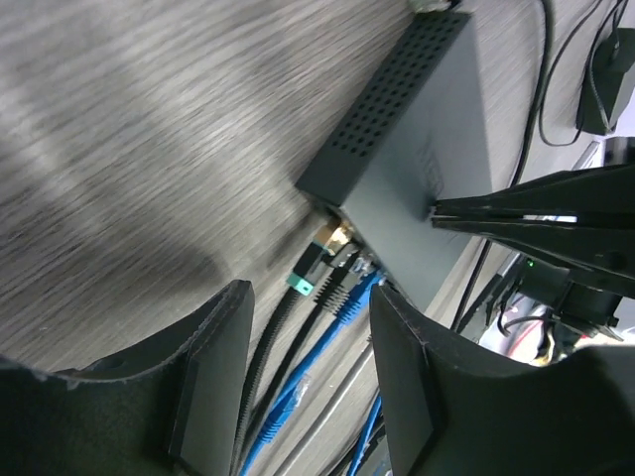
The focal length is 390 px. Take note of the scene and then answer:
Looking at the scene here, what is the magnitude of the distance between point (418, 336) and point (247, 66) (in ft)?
0.308

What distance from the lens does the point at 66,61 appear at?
0.087 meters

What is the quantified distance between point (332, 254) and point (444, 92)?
0.278 feet

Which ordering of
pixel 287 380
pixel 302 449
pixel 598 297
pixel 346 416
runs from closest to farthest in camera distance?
pixel 287 380
pixel 302 449
pixel 346 416
pixel 598 297

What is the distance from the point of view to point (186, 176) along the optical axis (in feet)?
0.396

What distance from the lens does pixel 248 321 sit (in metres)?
0.139

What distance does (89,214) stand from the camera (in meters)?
0.104

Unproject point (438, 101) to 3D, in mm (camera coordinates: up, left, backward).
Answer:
(59, -51, -166)

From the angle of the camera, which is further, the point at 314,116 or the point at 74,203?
the point at 314,116

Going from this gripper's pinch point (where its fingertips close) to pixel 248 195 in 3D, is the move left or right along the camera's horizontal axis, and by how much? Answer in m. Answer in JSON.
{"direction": "left", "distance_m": 0.022}

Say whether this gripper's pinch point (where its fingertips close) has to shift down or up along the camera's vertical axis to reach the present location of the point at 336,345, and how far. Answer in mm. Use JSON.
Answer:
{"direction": "down", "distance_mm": 49}

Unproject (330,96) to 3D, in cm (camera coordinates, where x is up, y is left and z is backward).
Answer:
(5.6, -0.5, -15.3)

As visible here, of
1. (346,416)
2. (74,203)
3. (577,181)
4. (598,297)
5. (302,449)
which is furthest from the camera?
(598,297)

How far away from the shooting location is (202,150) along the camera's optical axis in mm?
121

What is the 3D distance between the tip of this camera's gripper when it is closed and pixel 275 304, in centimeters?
3.9

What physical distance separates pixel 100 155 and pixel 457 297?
0.393 m

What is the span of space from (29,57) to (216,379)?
0.082 metres

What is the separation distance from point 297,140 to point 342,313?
101 millimetres

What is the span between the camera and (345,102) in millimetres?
161

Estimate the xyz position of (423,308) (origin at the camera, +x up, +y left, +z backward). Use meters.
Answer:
(-0.047, -0.071, -0.264)

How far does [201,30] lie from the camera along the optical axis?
10.6 cm

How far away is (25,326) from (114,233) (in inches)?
1.31

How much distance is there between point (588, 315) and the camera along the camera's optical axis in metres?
0.509

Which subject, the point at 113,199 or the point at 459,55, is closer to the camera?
the point at 113,199

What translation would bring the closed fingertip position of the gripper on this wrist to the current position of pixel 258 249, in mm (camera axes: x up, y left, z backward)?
(14, 21, -9)

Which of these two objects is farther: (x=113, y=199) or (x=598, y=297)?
(x=598, y=297)

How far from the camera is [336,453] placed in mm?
340
